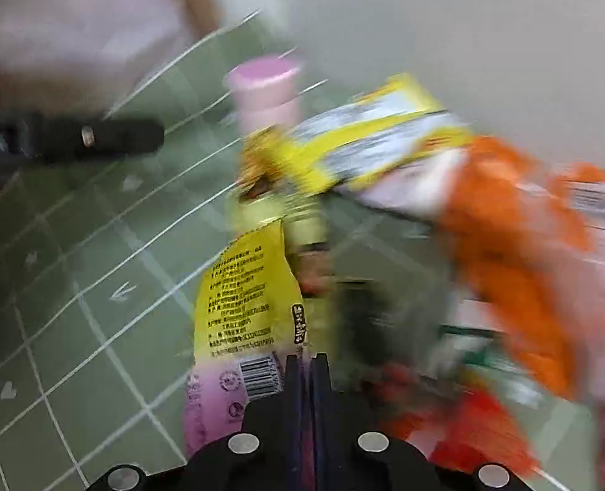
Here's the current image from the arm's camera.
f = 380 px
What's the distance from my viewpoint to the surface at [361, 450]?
7.2 cm
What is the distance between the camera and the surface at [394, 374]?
15.9 cm
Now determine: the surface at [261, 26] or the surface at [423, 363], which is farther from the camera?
the surface at [261, 26]
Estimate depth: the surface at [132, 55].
22.6 cm
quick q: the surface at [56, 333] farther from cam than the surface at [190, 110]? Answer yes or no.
no
